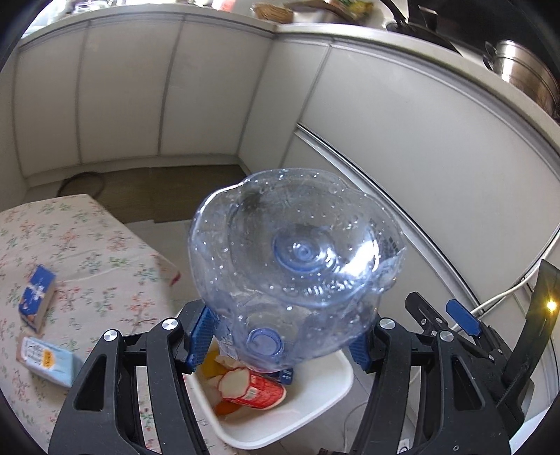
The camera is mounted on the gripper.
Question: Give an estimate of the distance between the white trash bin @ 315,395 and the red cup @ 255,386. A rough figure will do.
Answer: 108 millimetres

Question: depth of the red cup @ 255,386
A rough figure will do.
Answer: 313 millimetres

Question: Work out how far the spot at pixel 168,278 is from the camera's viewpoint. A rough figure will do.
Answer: 372 millimetres

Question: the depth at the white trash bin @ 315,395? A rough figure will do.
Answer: 289 millimetres

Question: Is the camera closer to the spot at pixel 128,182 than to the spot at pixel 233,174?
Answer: yes

